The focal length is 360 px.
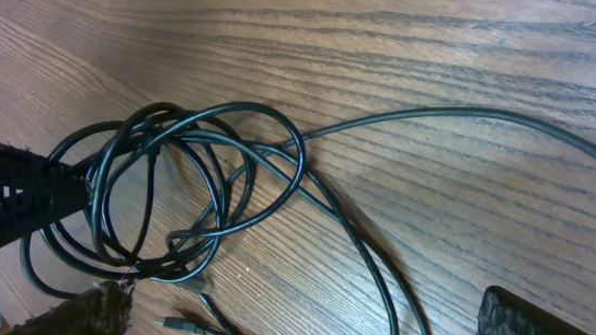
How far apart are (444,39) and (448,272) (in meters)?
0.12

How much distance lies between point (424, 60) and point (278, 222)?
0.13m

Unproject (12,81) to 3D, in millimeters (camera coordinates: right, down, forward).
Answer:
(-329, -99, 418)

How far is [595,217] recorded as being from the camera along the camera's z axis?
144mm

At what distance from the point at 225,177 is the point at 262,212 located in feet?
0.15

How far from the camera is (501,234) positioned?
0.538 ft

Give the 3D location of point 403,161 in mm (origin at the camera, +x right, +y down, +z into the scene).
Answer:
(56, -3, 185)

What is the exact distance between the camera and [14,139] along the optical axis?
0.43 meters

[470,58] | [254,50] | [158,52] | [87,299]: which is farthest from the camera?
[158,52]

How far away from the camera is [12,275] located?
1.623ft

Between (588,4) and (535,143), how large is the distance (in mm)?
57

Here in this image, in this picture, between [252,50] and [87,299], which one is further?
[252,50]

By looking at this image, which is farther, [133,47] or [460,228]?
[133,47]

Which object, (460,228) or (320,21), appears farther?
(320,21)

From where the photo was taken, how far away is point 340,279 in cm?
21.5

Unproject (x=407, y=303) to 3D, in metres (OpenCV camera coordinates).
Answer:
(0.061, 0.076, 0.194)

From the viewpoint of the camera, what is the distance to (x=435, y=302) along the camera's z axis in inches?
7.28

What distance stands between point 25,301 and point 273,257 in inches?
17.39

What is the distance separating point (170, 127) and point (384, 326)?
16.7cm

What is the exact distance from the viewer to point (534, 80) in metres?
0.15

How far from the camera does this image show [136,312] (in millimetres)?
341

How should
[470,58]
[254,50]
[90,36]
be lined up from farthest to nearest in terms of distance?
[90,36]
[254,50]
[470,58]

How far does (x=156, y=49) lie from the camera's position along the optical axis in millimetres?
278
